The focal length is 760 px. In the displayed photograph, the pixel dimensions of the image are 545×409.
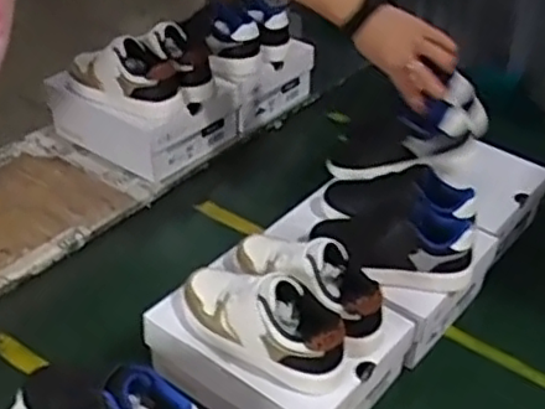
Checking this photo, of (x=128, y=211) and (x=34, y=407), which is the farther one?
(x=128, y=211)

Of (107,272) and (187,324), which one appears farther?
(107,272)

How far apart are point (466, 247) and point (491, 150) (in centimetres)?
28.9

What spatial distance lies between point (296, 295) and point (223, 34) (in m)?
0.577

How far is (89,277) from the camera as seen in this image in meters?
1.081

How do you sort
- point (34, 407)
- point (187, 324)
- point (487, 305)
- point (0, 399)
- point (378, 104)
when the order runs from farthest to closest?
point (378, 104), point (0, 399), point (487, 305), point (187, 324), point (34, 407)

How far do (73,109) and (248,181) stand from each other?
0.988ft

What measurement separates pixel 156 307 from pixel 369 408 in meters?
0.261

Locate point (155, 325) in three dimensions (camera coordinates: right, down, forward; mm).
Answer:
(-127, 131, 822)

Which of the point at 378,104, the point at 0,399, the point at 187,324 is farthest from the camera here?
the point at 378,104

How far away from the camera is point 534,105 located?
1316 millimetres

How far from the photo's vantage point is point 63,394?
71.7cm

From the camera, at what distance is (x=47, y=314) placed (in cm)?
101.3

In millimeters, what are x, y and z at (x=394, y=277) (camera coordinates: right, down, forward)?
(140, 83, 861)

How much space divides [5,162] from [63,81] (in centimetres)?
15.2

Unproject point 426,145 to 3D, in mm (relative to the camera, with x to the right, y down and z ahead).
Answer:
(199, -76, 973)

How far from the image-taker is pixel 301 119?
4.451 ft

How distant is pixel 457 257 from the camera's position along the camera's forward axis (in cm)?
84.6

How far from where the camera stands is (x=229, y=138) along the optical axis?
4.054ft

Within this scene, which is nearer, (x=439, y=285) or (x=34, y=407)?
(x=34, y=407)

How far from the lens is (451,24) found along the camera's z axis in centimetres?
163.4

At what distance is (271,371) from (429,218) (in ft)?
0.875

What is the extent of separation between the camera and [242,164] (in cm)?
127.7
